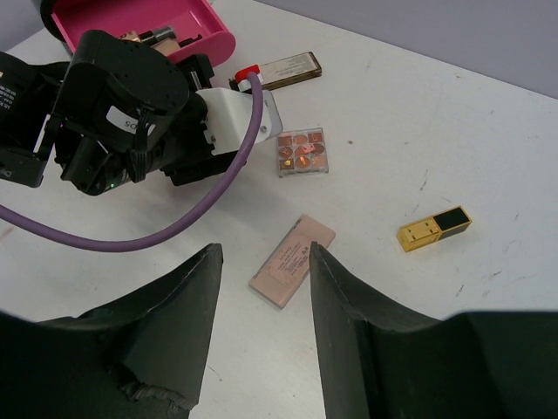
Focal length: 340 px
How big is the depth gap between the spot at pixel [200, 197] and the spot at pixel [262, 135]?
6.1 in.
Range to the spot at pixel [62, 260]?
16.6 in.
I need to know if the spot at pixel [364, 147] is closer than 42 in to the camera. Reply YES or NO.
YES.
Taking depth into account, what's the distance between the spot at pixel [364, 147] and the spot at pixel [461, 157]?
4.8 in.
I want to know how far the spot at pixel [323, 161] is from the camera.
17.6 in.
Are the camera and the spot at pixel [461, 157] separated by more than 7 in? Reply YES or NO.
YES.
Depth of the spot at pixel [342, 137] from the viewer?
18.6 in.
